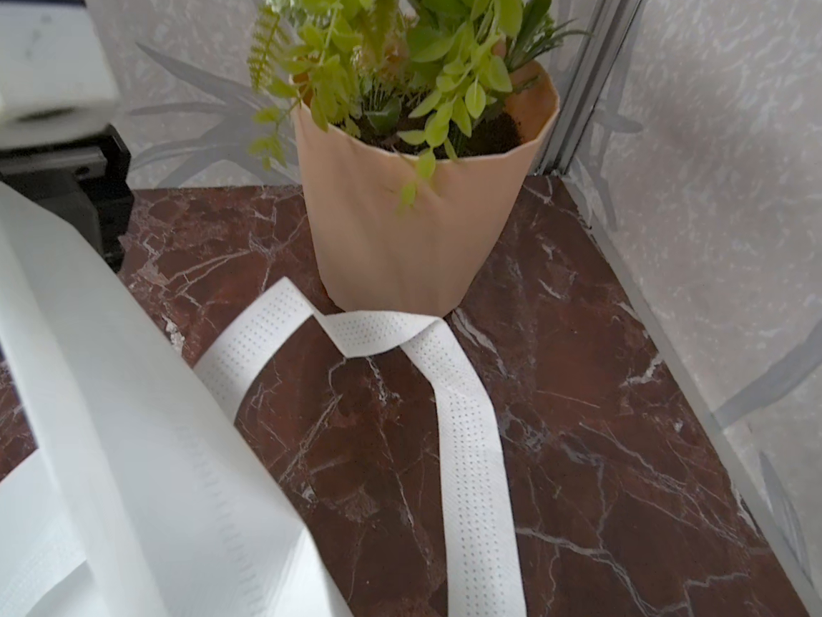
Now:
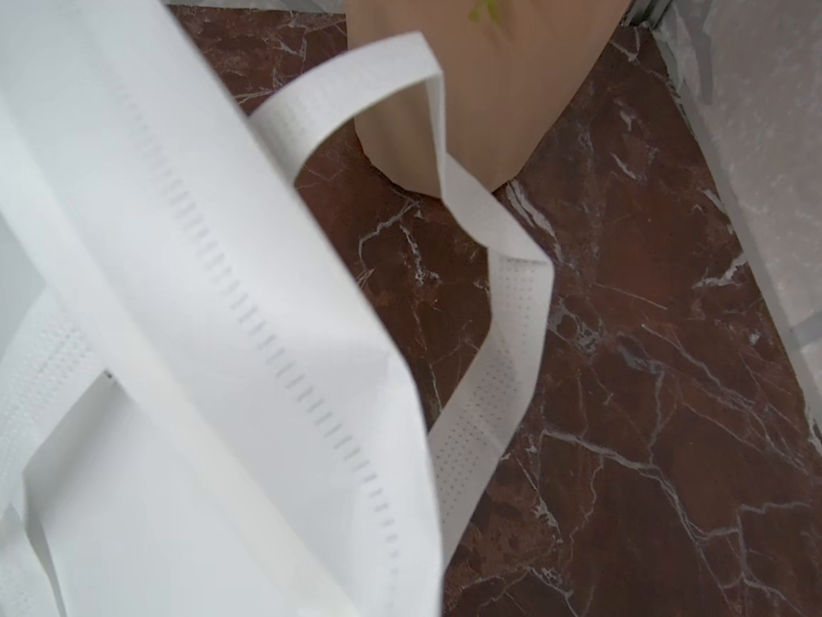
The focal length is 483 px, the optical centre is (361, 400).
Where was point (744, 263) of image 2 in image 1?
[661, 361]
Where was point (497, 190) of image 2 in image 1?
[444, 316]
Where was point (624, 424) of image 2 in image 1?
[573, 514]
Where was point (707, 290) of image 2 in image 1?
[632, 388]
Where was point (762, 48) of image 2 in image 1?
[647, 191]
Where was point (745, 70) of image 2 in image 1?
[637, 206]
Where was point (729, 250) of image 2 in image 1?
[647, 352]
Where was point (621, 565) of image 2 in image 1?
out of view
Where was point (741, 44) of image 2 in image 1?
[631, 187]
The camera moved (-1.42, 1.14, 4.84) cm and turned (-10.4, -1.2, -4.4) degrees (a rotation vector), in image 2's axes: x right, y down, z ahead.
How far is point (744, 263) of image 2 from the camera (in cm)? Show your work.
Same point in image 1: (661, 361)
Lens distortion: small
With the camera's turn undone = (661, 361) rotated by (10.4, 1.2, 4.4) degrees = (689, 294)
Disparity in x = 689 - 744 = -55 px
Pixels from centre = 689 - 361 = 328 px
Depth = (focal length * move right - pixels from centre * move ahead) / disparity = (483 * (-1.42) - 328 * 4.84) / (-55) = (-685.86 - 1587.52) / (-55) = -2273.38 / (-55) = 41.3 cm
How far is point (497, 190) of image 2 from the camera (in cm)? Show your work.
Same point in image 1: (444, 316)
Lens distortion: small, but non-square pixels can throw off triangulation
Depth by eye: about 41.4 cm
